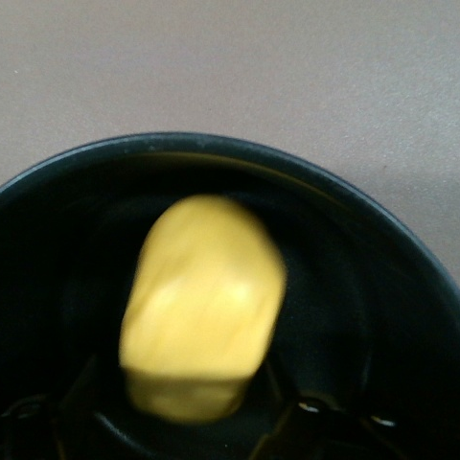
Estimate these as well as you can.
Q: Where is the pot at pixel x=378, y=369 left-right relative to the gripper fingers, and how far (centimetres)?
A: Right 8.8 cm
